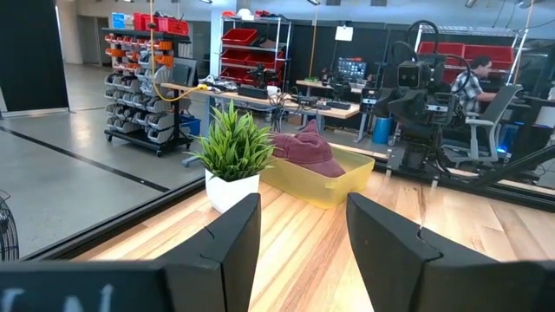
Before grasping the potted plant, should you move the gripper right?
No.

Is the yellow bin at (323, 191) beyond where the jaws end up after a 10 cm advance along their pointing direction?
Yes.

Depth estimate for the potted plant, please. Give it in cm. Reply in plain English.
Looks like 43.0 cm.

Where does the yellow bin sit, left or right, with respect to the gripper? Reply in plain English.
Hmm, right.

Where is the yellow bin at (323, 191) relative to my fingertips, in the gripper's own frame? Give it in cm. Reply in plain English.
The gripper should go 6.5 cm right, 16.9 cm down and 35.5 cm forward.

